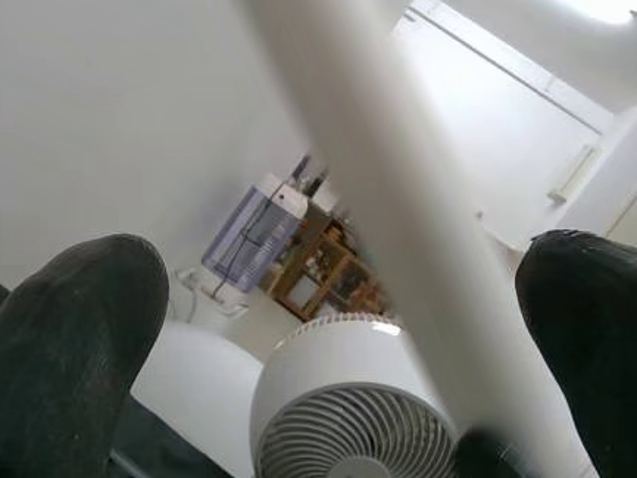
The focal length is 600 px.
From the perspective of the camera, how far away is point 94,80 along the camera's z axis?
770 mm

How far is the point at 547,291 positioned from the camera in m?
0.095

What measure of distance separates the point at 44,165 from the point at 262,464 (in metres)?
0.494

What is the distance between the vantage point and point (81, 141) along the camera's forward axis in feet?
2.682

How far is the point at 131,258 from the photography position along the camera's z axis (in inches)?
3.54

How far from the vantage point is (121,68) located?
0.793 m

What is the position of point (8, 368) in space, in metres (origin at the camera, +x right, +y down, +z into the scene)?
(-0.032, 0.013, 0.060)

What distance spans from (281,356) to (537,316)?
76.1 cm

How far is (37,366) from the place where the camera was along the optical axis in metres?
0.062

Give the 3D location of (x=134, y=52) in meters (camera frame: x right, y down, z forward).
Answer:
(-0.251, -0.254, 0.795)

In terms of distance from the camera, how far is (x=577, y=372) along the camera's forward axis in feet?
0.283

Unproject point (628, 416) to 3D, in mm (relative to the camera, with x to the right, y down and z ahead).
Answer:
(37, 21, 73)

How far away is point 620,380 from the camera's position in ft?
0.248

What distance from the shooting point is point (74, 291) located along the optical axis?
71 mm
